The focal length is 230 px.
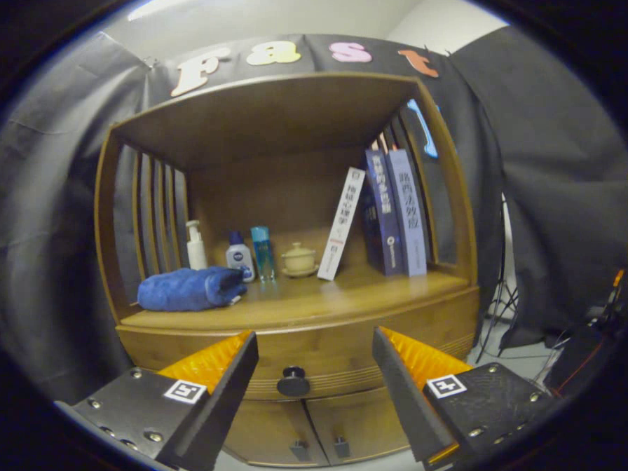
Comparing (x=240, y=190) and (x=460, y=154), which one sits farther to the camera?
(x=460, y=154)

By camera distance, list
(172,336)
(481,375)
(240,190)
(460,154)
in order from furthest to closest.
(460,154)
(240,190)
(172,336)
(481,375)

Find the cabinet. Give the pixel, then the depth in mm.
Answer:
(297,334), 234 mm

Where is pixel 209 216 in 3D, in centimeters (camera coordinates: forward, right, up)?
(58.4, -28.5, 6.3)

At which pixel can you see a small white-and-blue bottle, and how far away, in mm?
(240, 256), 517 mm

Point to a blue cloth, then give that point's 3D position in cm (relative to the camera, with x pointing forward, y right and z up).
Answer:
(187, 289), at (29.4, -18.7, -8.9)

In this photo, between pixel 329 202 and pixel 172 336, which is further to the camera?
pixel 329 202

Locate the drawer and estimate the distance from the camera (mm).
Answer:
(346, 349), 236 mm

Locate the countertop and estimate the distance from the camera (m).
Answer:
[352,292], 0.333 m

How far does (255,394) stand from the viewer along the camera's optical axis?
21.8cm

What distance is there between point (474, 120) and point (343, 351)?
45.65 inches

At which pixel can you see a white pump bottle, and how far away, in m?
(195, 247), 0.486 m

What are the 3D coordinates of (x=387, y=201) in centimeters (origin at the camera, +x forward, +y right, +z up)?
(39.0, 13.1, 7.0)

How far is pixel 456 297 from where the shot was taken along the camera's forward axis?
0.810 feet

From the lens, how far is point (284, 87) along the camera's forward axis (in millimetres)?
283

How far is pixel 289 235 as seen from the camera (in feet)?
1.95

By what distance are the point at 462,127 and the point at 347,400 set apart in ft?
3.61

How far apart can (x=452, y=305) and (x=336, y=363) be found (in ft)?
0.56

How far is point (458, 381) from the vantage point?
6.0 cm

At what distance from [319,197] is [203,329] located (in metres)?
0.46

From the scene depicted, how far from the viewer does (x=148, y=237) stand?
14.58 inches

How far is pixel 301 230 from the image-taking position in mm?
595

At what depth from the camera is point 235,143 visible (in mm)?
465
